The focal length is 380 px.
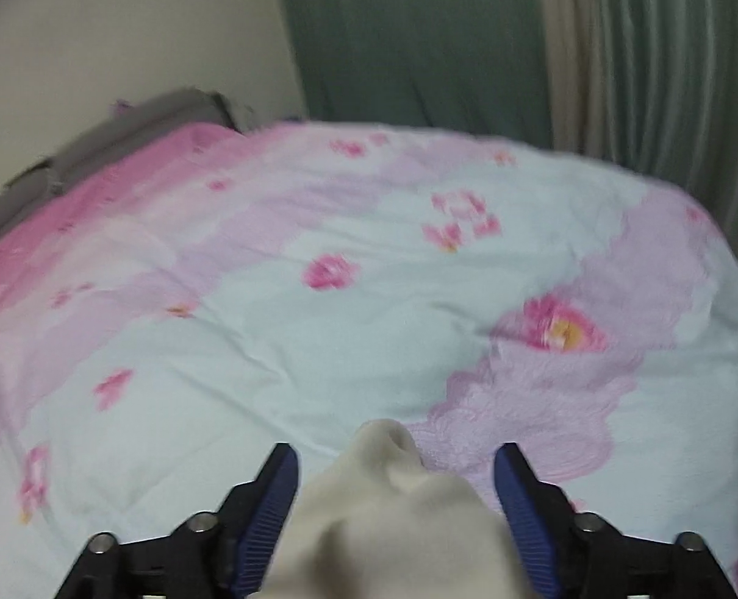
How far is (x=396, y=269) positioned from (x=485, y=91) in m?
1.355

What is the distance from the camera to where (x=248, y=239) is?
18.35 inches

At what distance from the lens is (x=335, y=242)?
437mm

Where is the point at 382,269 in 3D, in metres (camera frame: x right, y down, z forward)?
(0.013, -0.031, 0.386)

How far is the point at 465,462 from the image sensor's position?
0.217m

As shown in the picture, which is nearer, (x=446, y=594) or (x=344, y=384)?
(x=446, y=594)

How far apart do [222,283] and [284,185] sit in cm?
24.3

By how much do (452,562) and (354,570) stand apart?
39mm

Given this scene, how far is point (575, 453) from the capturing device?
0.197m

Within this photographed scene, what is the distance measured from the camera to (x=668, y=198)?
1.352ft

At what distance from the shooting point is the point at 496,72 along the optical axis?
1.248 metres

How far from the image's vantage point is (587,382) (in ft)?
0.795

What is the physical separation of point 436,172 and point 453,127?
1197 mm

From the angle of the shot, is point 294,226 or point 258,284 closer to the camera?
point 258,284

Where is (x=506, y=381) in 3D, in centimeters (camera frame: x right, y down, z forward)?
(10.2, 6.0, 26.0)

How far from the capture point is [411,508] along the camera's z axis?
5.49 inches

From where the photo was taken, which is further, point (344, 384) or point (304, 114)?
point (304, 114)
